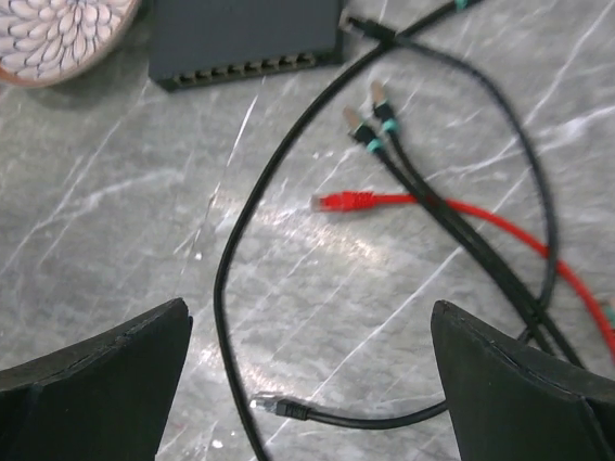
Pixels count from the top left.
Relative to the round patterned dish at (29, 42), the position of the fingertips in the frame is lower.
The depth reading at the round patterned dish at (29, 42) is 40.7 cm.
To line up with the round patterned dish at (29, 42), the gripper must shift left.
